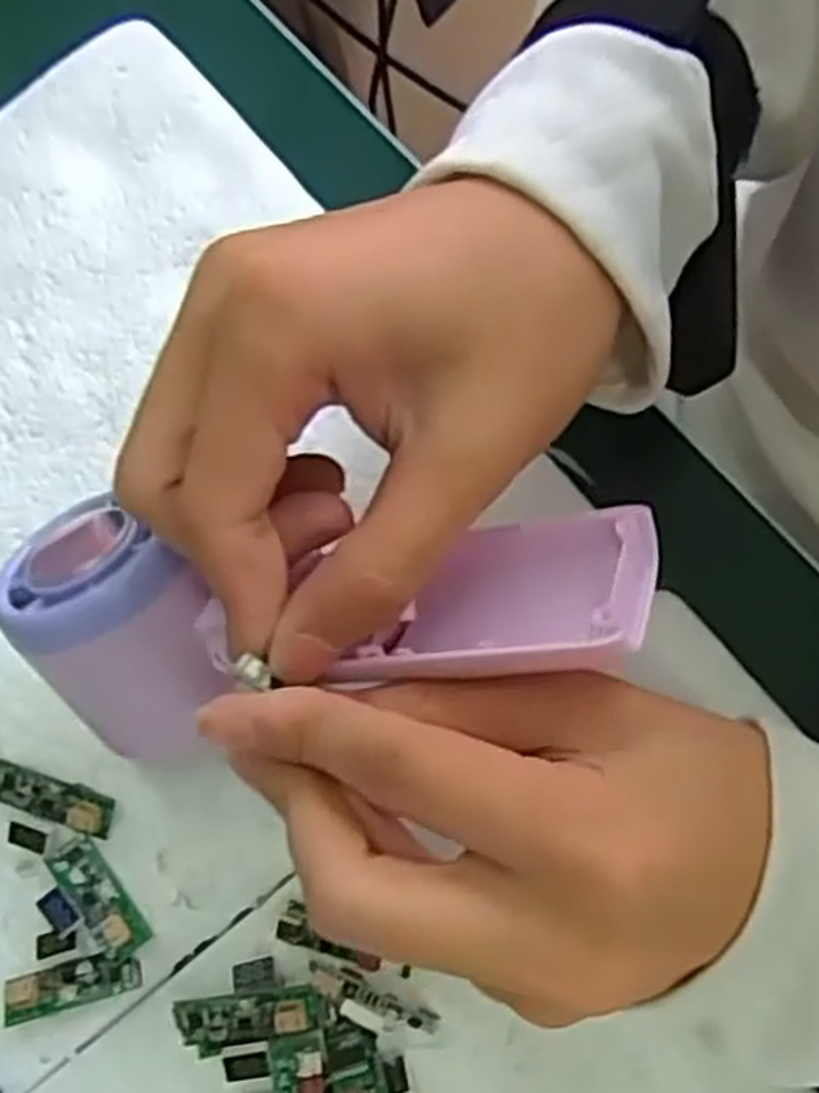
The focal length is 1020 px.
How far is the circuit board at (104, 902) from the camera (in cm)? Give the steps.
Edges: (61, 838), (135, 951)
Physical span ≈ 3.9 cm
Apparent span = √((135 - 61)² + (951 - 838)²) = 135 px
Depth = focal length × physical span / apparent span = 1020 × 3.9 / 135 = 29.5 cm
